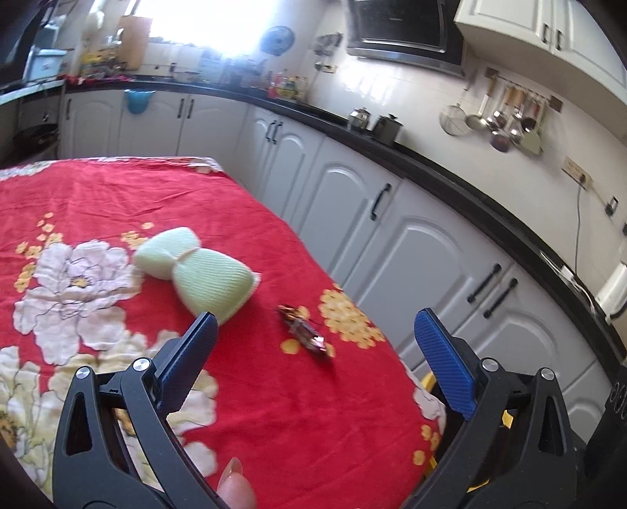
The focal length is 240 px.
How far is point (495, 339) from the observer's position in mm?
462

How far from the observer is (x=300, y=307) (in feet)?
0.90

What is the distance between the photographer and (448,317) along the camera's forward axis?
0.57m

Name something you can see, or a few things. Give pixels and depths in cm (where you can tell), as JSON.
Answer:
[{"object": "red flowered tablecloth", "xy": [274, 392], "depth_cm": 18.1}, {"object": "pale green scrub sponge", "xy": [200, 274], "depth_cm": 21.1}, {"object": "black counter", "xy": [490, 212]}, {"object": "kettle", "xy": [613, 290]}, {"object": "dark crumpled wrapper", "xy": [304, 332], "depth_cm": 23.2}]

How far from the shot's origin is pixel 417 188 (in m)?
0.62

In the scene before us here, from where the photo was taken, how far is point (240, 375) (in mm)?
181

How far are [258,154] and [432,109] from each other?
3.351ft

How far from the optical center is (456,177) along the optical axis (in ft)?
3.25

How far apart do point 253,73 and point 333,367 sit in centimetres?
214.2

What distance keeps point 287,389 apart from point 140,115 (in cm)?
153.9

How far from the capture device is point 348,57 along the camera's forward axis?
1377 mm

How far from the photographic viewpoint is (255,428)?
14.6 centimetres

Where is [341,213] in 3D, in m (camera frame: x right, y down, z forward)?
(0.102, -0.129, 0.860)

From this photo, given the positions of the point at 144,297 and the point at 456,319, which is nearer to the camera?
the point at 144,297

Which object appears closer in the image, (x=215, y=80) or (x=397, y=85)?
(x=397, y=85)

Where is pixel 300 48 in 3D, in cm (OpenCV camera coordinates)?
(-11.5, -181.9, 161.8)

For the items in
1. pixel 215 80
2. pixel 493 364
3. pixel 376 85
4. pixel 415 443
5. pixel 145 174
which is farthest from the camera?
pixel 215 80

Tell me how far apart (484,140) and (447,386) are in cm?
122.7
